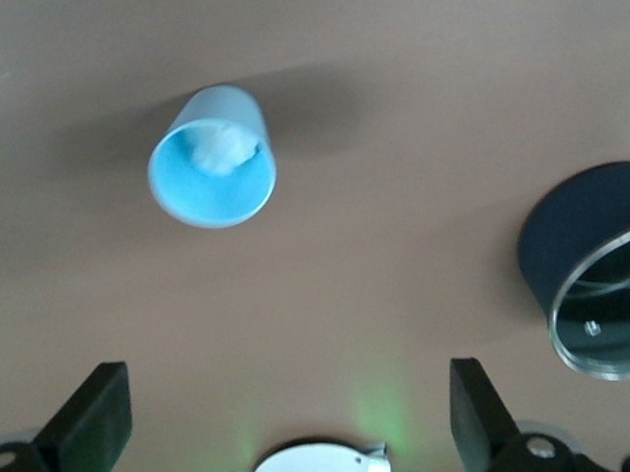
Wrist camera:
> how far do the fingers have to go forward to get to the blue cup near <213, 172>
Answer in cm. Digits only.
24.1
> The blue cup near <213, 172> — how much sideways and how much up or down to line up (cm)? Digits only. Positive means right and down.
-7.0, -2.9
